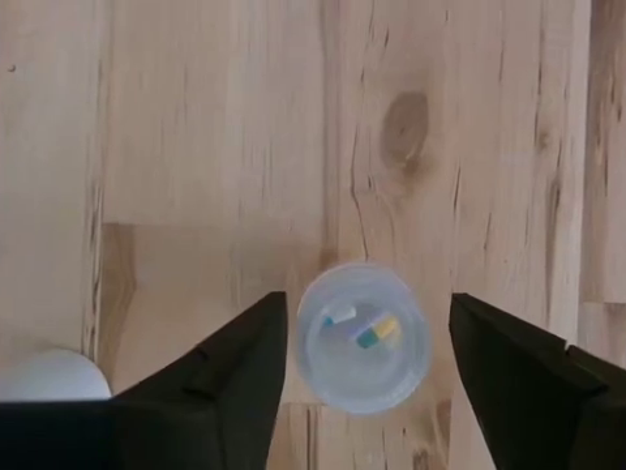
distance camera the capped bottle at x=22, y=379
Somewhere near 5.3 in.
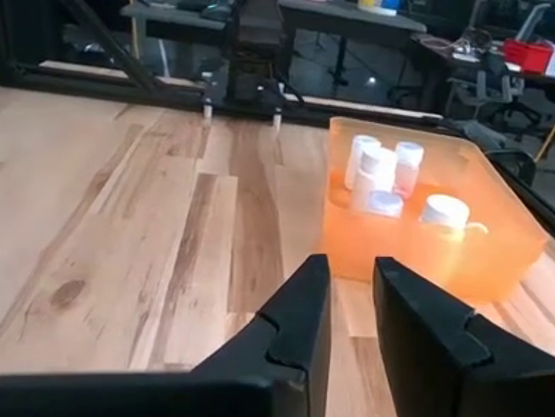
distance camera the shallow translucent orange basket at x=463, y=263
Somewhere near 14.4 in.
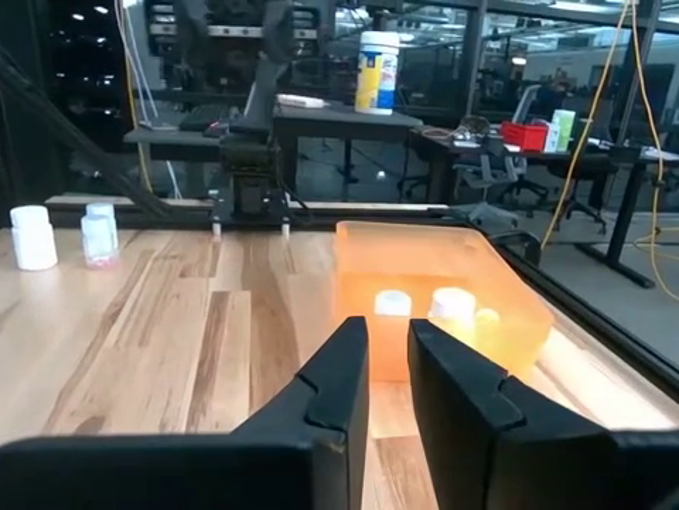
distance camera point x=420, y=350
Somewhere near 3.5 in.
